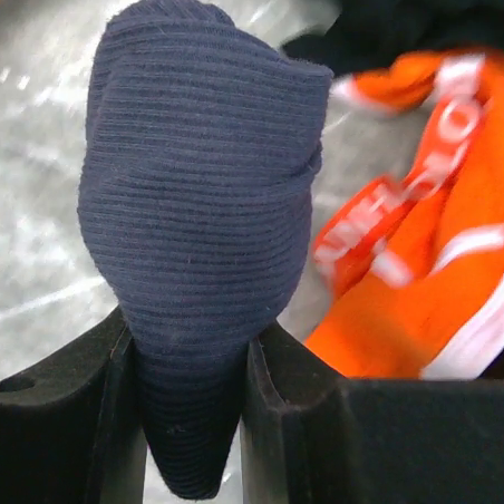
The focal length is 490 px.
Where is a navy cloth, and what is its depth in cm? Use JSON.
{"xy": [206, 108], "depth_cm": 8.2}
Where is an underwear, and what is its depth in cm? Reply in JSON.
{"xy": [443, 246], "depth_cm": 22.8}
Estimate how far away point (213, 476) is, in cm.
11.3
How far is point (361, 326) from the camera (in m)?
0.245
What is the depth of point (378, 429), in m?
0.031
